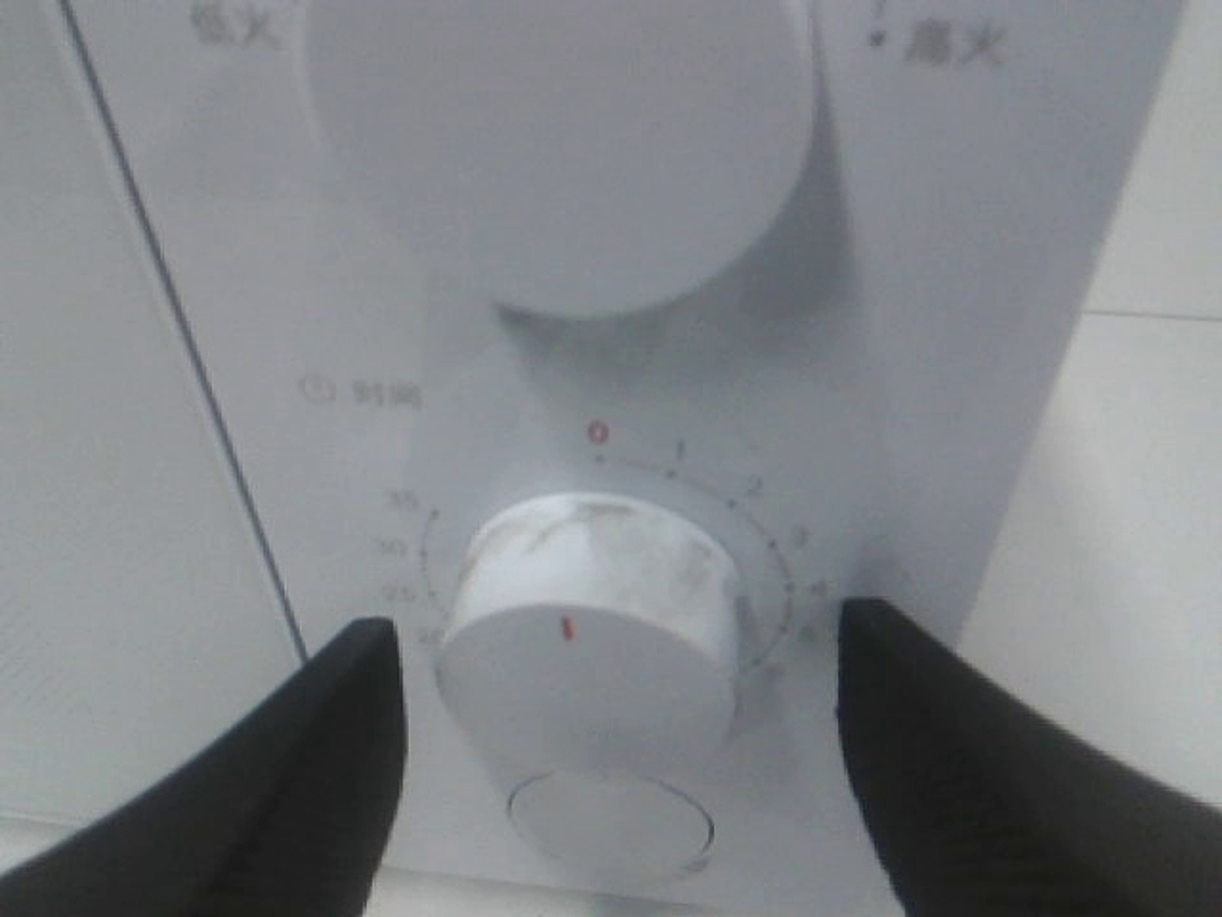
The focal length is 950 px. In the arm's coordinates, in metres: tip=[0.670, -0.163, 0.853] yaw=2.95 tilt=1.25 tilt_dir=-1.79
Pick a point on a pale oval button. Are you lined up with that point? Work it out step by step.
Pale oval button: pixel (611, 822)
Going straight down, the gripper lands at: (614, 673)
Gap right in the picture: about 0.006 m
Gap up in the picture: about 0.008 m (measured in the arm's xy plane; from this camera angle, the point appears below the landing spot)
Picture right, in the arm's axes = (cos(yaw), sin(yaw)) = (cos(2.95), sin(2.95)) = (-0.982, 0.190)
Picture up, in the arm's axes = (-sin(yaw), cos(yaw)) = (-0.190, -0.982)
Move = gap right * picture right + gap up * picture up = 0.006 * (-0.982, 0.190) + 0.008 * (-0.190, -0.982) = (-0.007, -0.007) m
New position = tip + move = (0.670, -0.163) + (-0.007, -0.007) = (0.663, -0.170) m
Length of the move = sqrt((-0.007)^2 + (-0.007)^2) = 0.010 m
Lined up (within 0.02 m)? 0.010 < 0.02, so yes
